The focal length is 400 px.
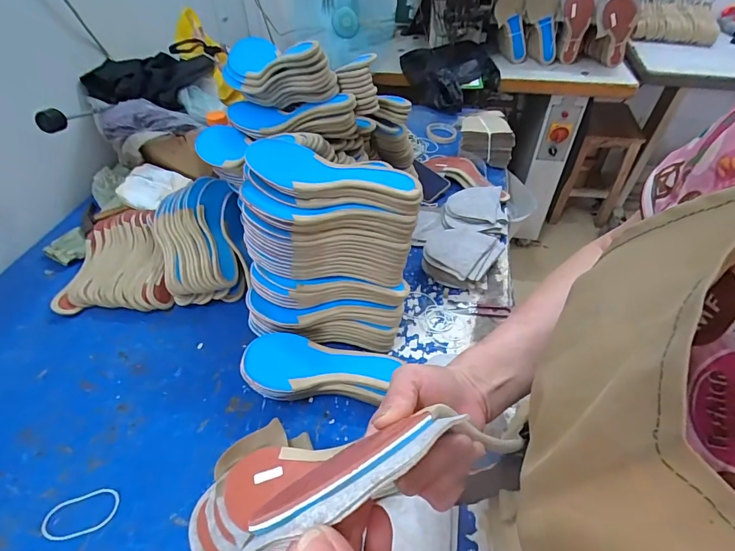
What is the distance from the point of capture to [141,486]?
1.668 feet

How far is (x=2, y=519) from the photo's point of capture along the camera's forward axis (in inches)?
18.86

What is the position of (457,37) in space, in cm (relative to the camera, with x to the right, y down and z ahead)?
(27.9, -73.6, 123.4)

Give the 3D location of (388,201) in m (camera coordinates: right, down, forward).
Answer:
(0.027, -0.096, 0.513)

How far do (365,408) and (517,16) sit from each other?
1.273 meters

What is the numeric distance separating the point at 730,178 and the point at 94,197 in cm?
104.3

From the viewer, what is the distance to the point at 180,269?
655 millimetres

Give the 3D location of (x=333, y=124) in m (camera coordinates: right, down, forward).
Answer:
(-0.053, -0.236, 0.624)

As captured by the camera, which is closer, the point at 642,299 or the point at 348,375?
the point at 642,299

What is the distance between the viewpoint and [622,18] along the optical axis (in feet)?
3.808

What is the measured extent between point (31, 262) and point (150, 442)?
0.493 metres

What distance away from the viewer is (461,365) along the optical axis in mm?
326

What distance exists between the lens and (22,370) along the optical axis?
0.614m

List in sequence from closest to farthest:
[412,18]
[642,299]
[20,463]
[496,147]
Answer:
1. [642,299]
2. [20,463]
3. [496,147]
4. [412,18]

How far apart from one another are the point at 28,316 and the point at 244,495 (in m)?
0.531

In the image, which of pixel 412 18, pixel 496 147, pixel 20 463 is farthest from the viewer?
pixel 412 18

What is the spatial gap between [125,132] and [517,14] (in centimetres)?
115.0

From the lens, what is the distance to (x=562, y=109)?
1320 millimetres

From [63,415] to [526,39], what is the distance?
1.533 m

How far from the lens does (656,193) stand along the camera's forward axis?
11.52 inches

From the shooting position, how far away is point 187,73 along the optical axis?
0.890 m

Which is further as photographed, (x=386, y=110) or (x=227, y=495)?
(x=386, y=110)

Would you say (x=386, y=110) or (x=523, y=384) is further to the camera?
(x=386, y=110)
